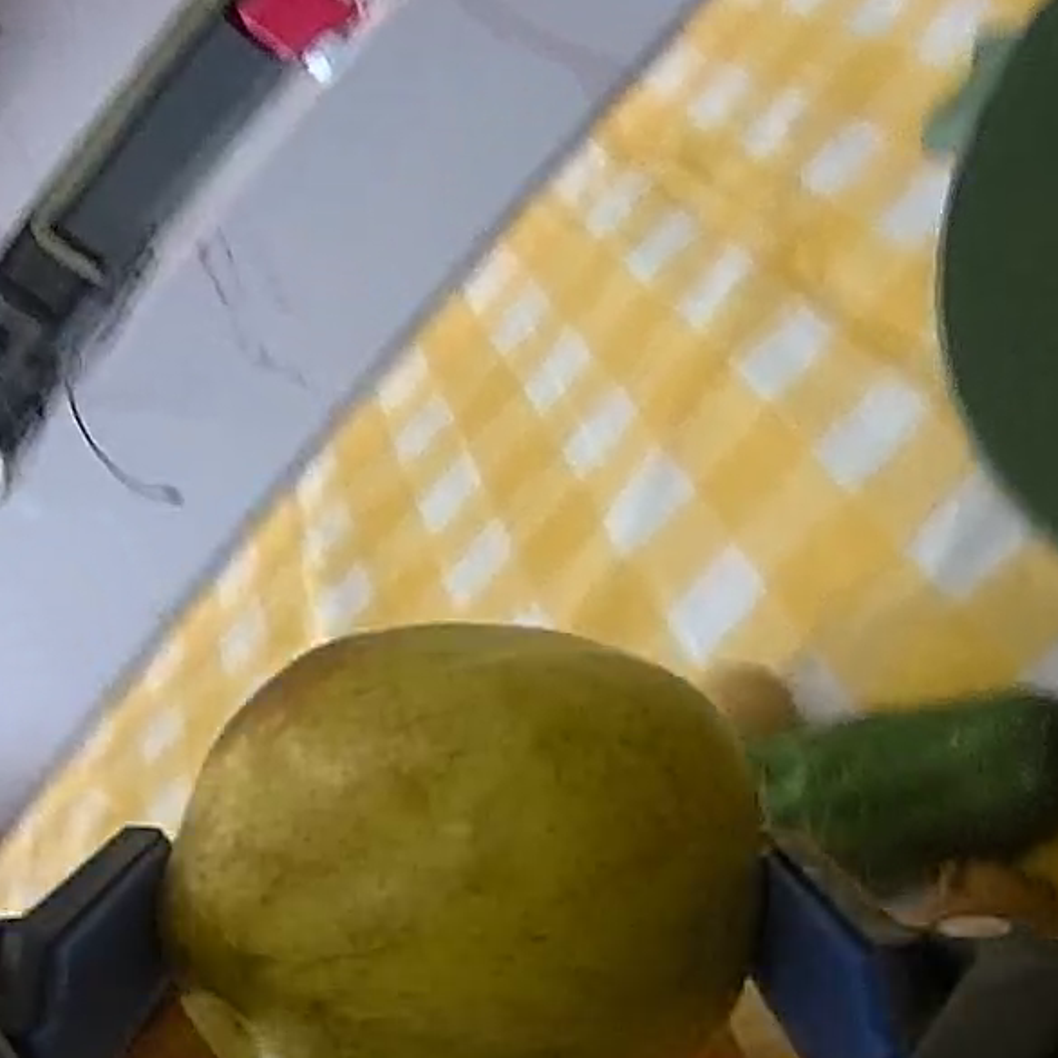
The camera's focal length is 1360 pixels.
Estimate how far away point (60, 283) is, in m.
1.939
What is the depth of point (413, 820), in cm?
11.1
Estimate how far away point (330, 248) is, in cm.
171.8
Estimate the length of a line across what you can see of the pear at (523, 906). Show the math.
Physical span: about 5.4 cm
Endpoints: (167, 906), (758, 906)
Span in pixels = 758 - 167 = 591 px
